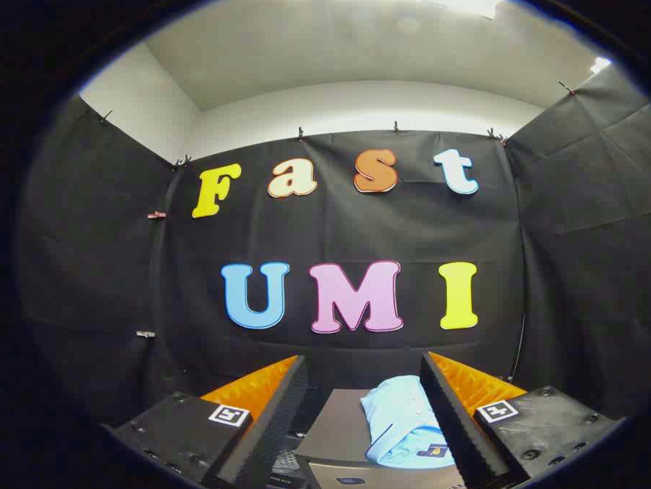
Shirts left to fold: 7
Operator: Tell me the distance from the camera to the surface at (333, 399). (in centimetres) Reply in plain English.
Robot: Maybe 43.7 cm.
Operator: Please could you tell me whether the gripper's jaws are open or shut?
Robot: The gripper's jaws are open.
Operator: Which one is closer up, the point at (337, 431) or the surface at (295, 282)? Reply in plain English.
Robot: The point at (337, 431) is in front.
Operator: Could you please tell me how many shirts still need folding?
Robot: 7 shirts
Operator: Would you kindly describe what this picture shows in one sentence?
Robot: A wide-angle view shows two gripper fingers in front of a light blue cloth item on a grey-brown surface, with colourful letters on a black backdrop behind.
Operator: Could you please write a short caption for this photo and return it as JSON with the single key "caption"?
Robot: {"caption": "A gripper in front of a black backdrop decorated with colourful letters"}
